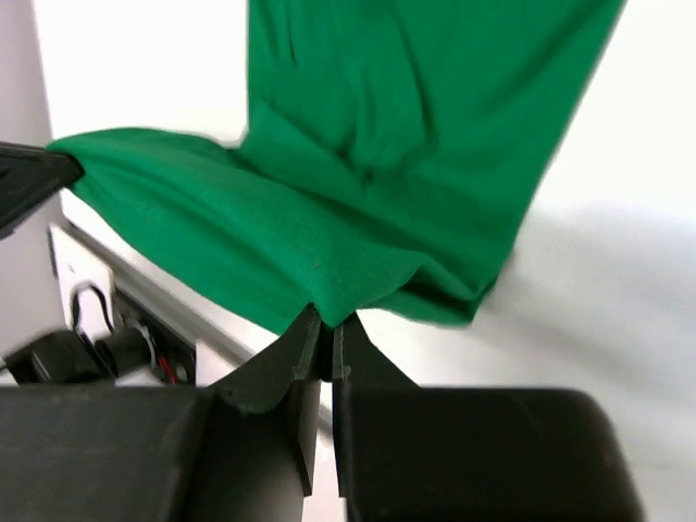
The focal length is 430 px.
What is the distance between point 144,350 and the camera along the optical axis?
0.550 metres

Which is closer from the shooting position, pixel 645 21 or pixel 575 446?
pixel 575 446

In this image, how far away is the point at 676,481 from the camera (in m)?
0.226

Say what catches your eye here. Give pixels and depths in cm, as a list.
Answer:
- green t-shirt (413, 120): 25.3 cm

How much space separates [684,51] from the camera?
0.585 feet

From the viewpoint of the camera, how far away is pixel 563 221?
224 mm

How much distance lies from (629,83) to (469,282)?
123 millimetres

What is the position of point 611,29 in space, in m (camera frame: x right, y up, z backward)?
(0.118, 0.105, -0.188)

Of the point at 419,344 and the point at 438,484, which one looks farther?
the point at 419,344

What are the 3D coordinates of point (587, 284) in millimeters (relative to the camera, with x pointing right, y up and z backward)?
(129, -10, -225)

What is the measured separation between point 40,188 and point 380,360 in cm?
26.6

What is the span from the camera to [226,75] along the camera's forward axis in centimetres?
34.8

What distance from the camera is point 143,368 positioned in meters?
0.547

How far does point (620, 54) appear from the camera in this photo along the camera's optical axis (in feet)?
0.627

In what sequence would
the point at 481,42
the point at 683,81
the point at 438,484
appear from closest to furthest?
the point at 438,484
the point at 683,81
the point at 481,42

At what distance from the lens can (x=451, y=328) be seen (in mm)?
282

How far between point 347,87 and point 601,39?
14.4 cm

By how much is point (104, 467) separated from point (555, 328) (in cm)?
25.3
